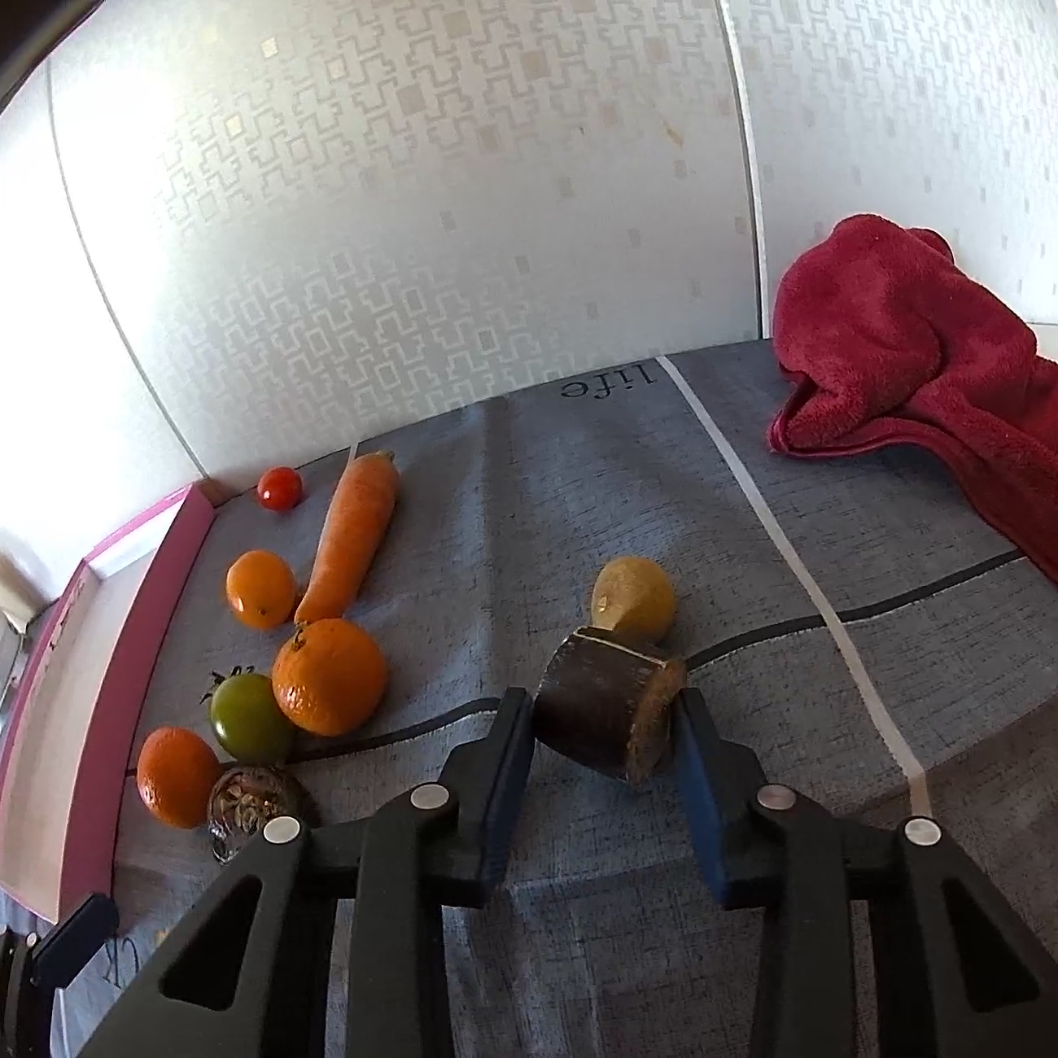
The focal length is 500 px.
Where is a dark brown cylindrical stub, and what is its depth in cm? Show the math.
Pixel: (605, 696)
Endpoints: (584, 765), (631, 643)
Size in pixels = sqrt((631 - 584)**2 + (765 - 643)**2) = 131 px
Actual size ~ 3.1 cm
Depth = focal length * actual size / size in pixels = 500 * 3.1 / 131 = 11.8 cm
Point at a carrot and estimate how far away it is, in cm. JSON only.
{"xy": [365, 494], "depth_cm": 20.1}
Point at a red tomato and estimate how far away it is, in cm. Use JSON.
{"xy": [279, 490], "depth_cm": 24.2}
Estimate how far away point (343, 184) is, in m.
0.17
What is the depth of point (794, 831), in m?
0.07
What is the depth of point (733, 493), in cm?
18.7
